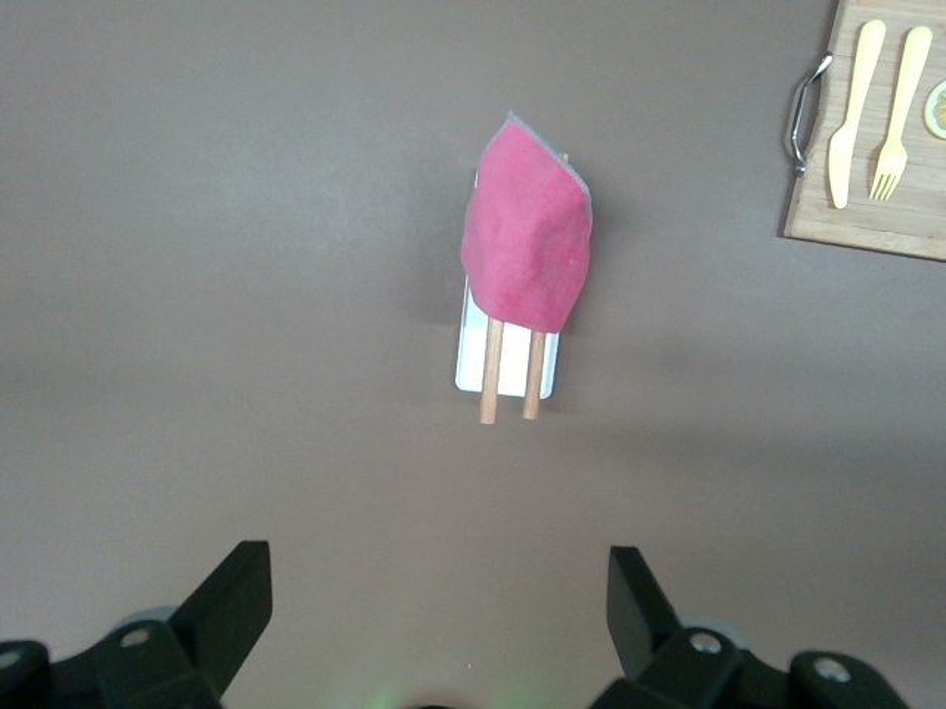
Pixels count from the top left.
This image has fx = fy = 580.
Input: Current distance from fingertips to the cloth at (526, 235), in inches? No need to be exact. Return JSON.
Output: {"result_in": 14}
